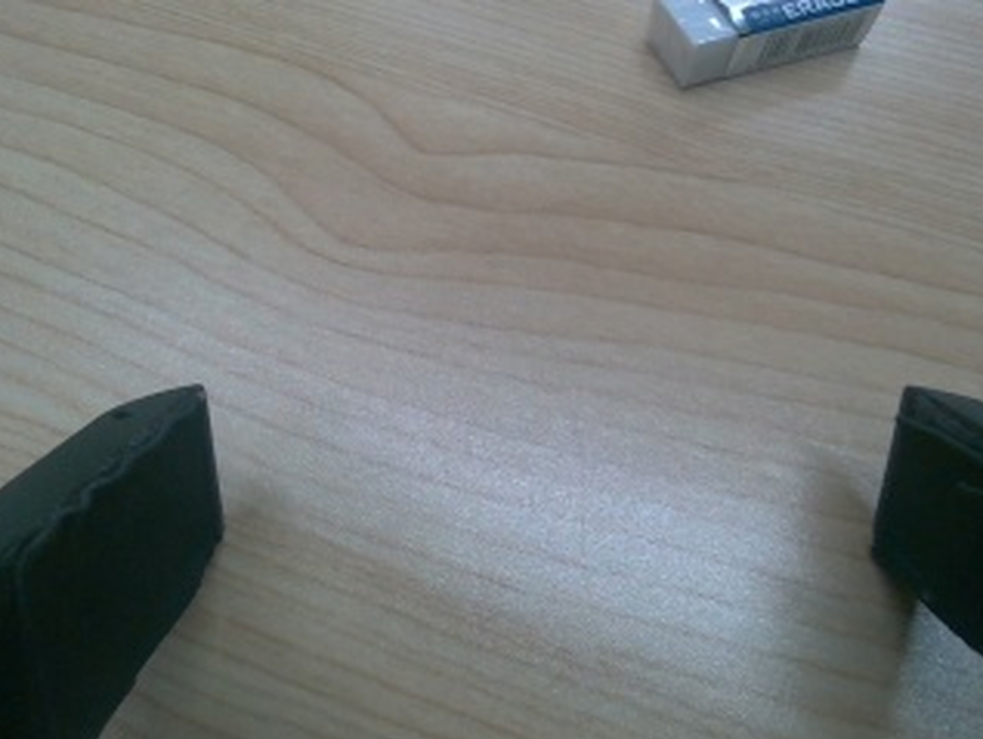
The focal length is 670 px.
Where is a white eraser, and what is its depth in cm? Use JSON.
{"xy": [718, 38], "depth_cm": 12.8}
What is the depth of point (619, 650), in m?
0.09
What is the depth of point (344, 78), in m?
0.14
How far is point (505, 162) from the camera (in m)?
0.13
